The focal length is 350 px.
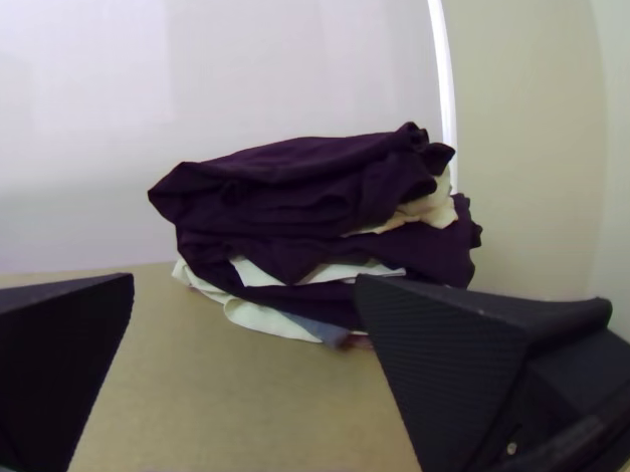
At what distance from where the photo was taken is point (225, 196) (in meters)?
0.333

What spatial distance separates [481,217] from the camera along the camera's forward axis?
2.216ft

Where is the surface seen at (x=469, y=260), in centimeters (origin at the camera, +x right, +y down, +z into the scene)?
(12.8, 2.3, 26.5)

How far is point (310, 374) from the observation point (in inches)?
11.11

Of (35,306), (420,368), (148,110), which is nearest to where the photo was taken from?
(35,306)

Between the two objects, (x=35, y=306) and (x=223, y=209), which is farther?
(x=223, y=209)

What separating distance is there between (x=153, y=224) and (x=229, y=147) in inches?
8.14

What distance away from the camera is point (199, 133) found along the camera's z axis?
574 mm

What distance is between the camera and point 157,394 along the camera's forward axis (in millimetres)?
249

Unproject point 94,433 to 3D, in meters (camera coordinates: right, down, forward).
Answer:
(-0.156, 0.160, 0.193)

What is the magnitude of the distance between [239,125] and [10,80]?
0.484 metres

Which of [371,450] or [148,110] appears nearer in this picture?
[371,450]

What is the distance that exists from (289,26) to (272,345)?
539 mm

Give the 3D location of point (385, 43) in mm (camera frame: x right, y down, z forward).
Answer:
(158, -379, 613)

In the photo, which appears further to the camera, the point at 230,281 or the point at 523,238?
the point at 523,238

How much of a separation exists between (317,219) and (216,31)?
445mm

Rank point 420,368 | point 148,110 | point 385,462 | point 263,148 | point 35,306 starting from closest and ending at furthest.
point 35,306, point 420,368, point 385,462, point 263,148, point 148,110

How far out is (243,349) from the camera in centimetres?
31.6

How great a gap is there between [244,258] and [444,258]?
0.636 ft

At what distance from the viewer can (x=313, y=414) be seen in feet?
0.778

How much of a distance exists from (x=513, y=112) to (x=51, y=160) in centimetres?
86.9

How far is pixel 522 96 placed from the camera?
1.619 ft

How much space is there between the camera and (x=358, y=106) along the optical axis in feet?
2.106
